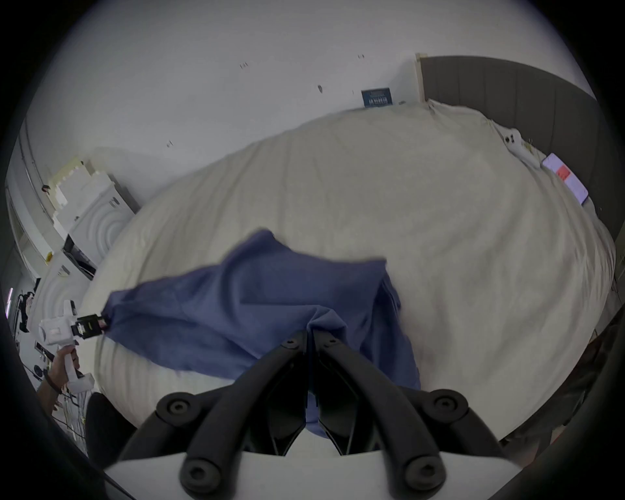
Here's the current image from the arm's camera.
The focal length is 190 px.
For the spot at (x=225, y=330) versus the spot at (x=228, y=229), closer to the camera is the spot at (x=225, y=330).
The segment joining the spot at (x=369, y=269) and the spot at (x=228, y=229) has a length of ten inches.
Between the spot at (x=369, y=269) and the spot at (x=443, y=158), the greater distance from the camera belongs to the spot at (x=443, y=158).
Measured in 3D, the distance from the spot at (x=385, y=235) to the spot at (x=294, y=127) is thirty-nine inches.
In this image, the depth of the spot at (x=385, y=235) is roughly eight inches.
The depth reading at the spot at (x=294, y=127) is thirty-five inches.
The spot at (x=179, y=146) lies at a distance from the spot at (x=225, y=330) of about fifty inches.
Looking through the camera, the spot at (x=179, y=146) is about thirty-four inches away.
